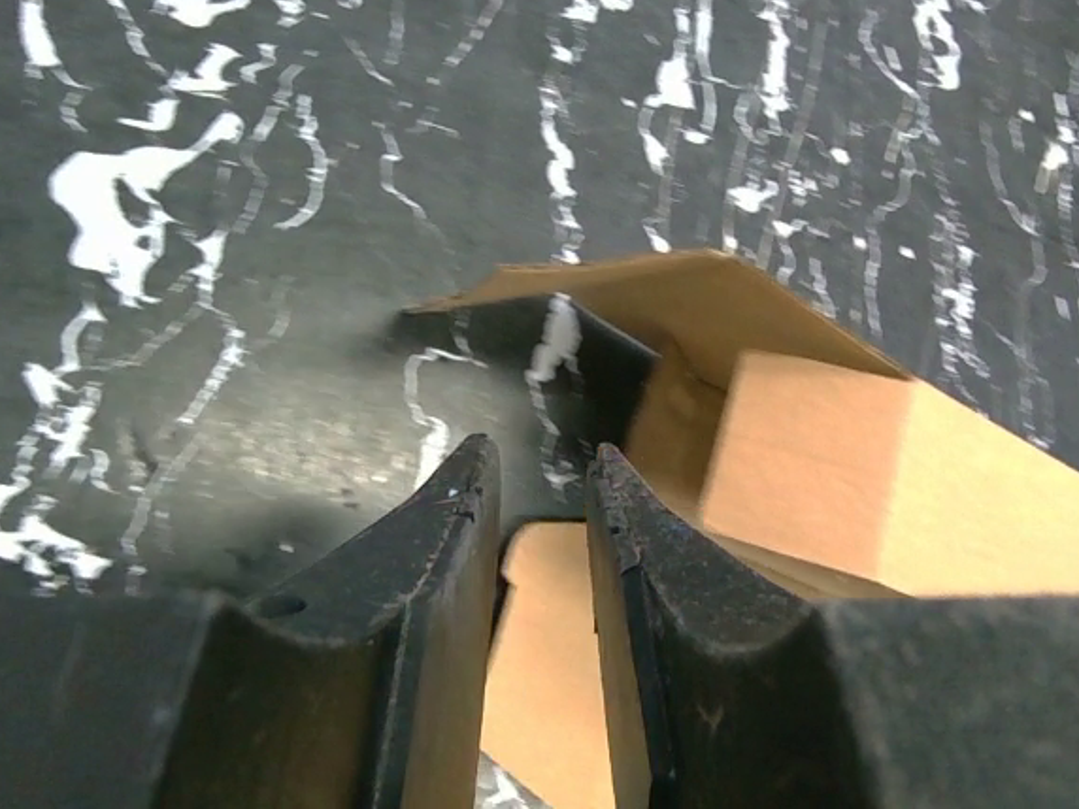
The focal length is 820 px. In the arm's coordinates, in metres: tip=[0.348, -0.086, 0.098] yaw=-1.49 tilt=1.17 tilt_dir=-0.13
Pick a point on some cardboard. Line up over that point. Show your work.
Cardboard: pixel (864, 489)
Where the gripper would land: (403, 494)
Error right in the image ≈ 0.075 m
Error up in the image ≈ -0.002 m
Image right, in the arm's axes = (cos(yaw), sin(yaw)) = (cos(-1.49), sin(-1.49)) = (0.081, -0.997)
Image up, in the arm's axes = (-sin(yaw), cos(yaw)) = (0.997, 0.081)
Move = error right · image right + error up · image up = 0.075 · (0.081, -0.997) + (-0.002) · (0.997, 0.081) = (0.004, -0.075) m
Goal = tip + move = (0.348, -0.086) + (0.004, -0.075) = (0.352, -0.161) m
Length of the move = √(0.004² + (-0.075)²) = 0.075 m
Lined up before the move (within 0.02 m)? 0.075 ≥ 0.02, so no
